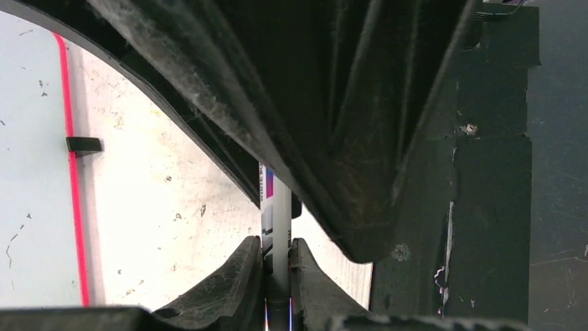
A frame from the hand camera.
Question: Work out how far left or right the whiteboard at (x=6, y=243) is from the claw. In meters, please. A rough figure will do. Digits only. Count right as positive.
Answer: -0.20

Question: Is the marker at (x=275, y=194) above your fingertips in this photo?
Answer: Yes

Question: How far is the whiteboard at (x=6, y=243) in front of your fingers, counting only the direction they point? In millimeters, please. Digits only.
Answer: 58

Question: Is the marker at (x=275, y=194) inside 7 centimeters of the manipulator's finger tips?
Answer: Yes

